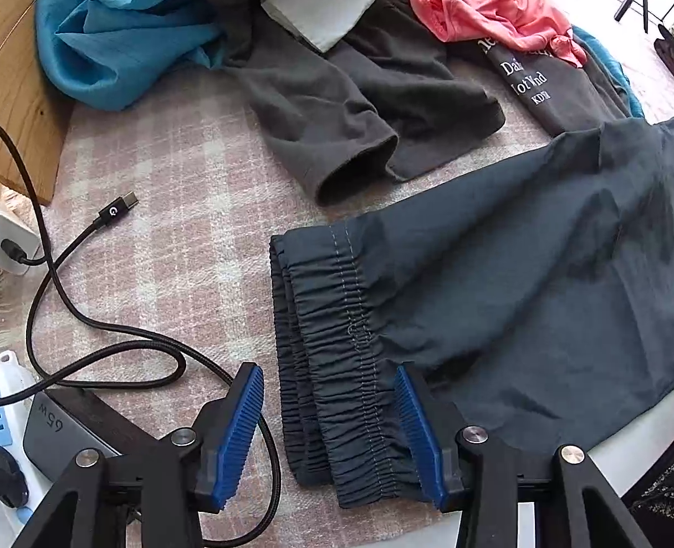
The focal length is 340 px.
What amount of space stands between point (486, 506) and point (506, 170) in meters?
0.145

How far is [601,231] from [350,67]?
0.175 m

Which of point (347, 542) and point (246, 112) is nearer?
point (347, 542)

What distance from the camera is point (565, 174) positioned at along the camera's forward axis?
0.158 m

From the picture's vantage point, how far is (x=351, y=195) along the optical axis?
16.8 cm

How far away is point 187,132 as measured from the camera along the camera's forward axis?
6.83 inches

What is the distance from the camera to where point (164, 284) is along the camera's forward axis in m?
0.150

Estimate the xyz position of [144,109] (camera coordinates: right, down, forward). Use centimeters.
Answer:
(-12.4, -10.7, 17.7)

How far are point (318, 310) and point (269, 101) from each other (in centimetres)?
11.2

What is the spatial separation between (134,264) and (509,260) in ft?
0.608

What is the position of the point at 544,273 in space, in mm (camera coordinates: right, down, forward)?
(104, 0, 148)

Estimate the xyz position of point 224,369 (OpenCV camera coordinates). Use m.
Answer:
(-0.050, 0.043, 0.142)

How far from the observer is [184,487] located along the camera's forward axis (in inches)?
2.26

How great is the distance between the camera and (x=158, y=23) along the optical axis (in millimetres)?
139

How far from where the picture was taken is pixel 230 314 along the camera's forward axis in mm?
149

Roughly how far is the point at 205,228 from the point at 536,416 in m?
0.192

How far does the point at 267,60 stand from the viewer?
16.8 centimetres

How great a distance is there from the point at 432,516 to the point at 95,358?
0.584 feet

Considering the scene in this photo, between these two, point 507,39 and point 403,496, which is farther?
point 507,39

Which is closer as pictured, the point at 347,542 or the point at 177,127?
the point at 347,542

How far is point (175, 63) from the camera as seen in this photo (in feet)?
0.582
